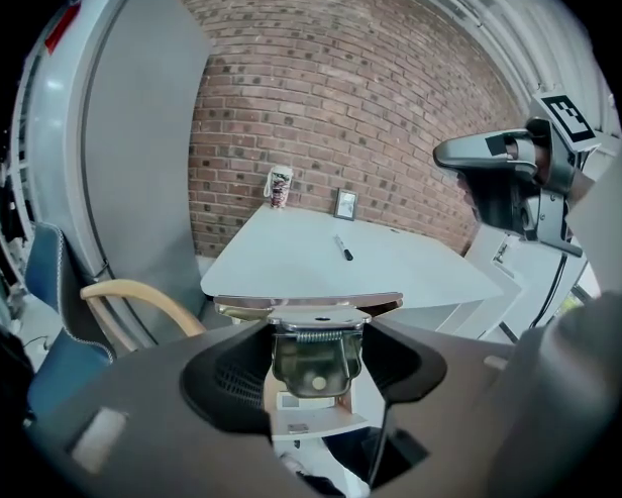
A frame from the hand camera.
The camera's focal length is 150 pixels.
How far away does the spot at [427, 271] sit from the point where this was shot?
around 449 mm
Is the spot at [411, 205] or the marker near [342, 247] the nearer one?
the marker near [342, 247]
Find the real distance, not the image one, between the spot at [411, 205] and the marker near [342, 247].
around 692 mm
